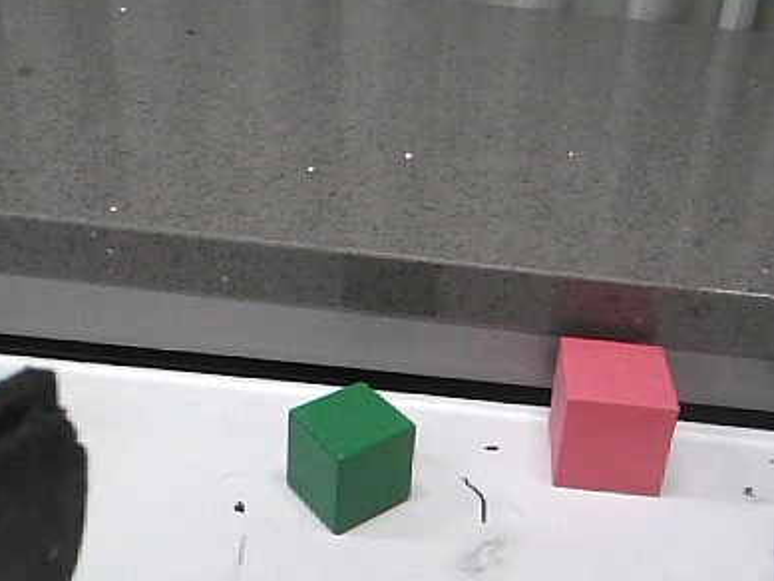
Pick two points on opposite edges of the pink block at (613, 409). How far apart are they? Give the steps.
Physical size ≈ 8.3 cm
Edges: (605, 490), (621, 342)
Apparent size = √((621 - 605)² + (490 - 342)²) = 149 px
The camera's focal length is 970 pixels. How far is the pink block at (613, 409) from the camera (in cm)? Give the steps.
Depth = focal length · physical size / apparent size = 970 · 8.3 / 149 = 54.0 cm
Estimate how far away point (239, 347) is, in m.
0.605
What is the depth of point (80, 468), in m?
0.093
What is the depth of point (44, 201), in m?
0.584
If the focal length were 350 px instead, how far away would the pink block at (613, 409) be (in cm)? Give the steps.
Depth = focal length · physical size / apparent size = 350 · 8.3 / 149 = 19.5 cm
